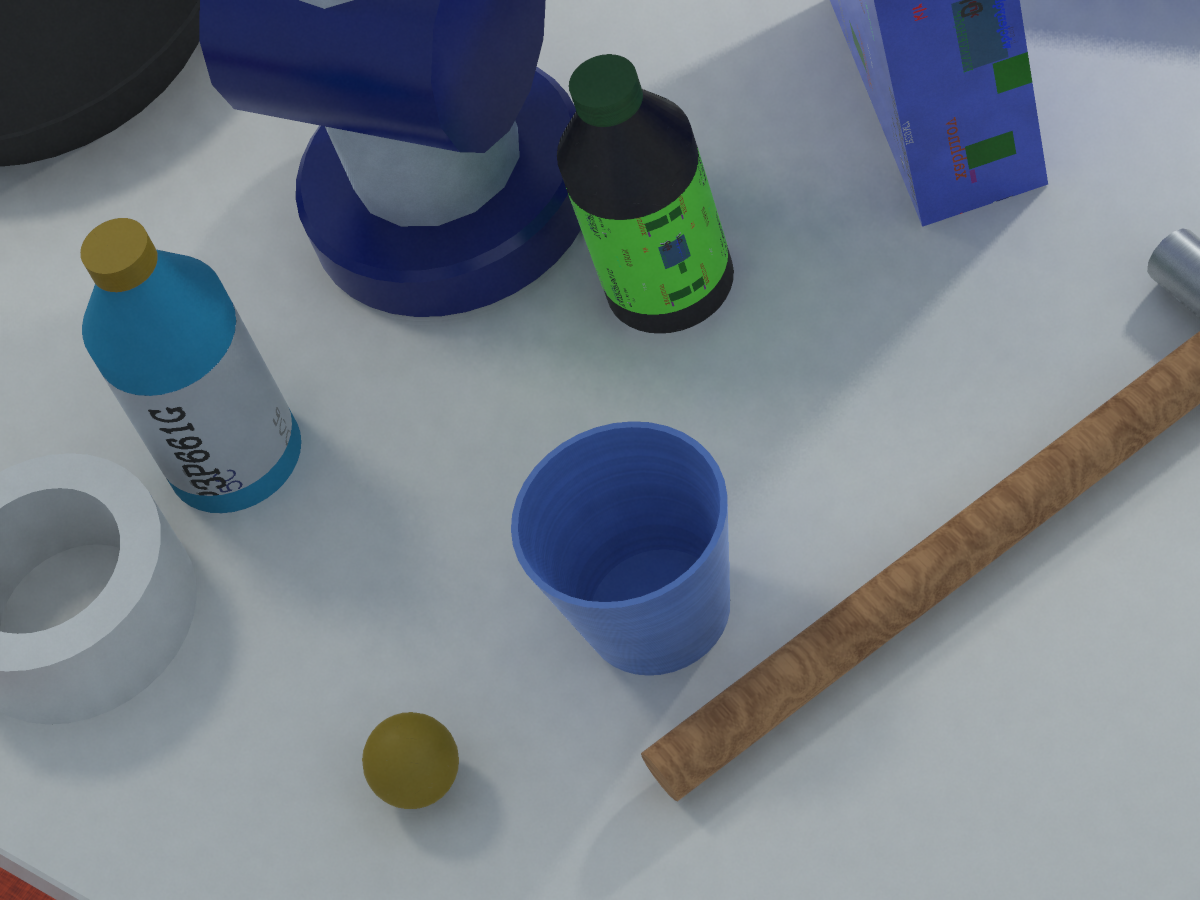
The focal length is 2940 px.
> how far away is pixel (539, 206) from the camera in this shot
1.37 m
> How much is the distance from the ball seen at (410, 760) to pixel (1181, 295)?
0.39 m
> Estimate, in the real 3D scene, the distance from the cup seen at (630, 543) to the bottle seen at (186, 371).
0.21 m
